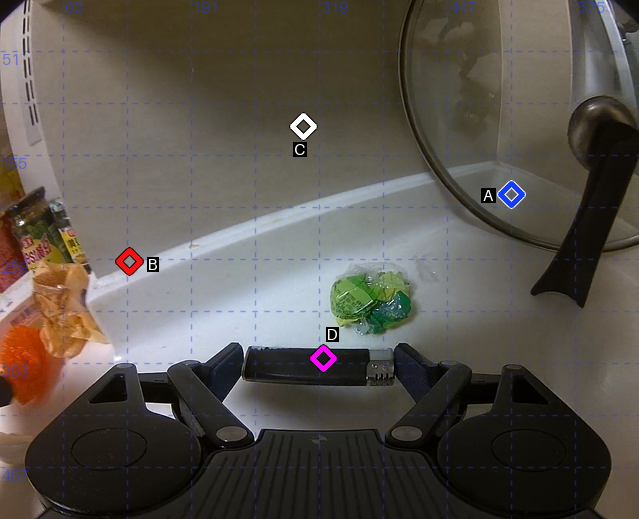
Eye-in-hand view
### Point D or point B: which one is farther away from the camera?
The farther one is point B.

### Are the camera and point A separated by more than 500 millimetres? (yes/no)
No.

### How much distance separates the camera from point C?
That's 194 millimetres.

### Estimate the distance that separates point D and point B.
The distance is about 149 millimetres.

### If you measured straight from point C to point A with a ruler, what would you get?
Straight line: 273 millimetres.

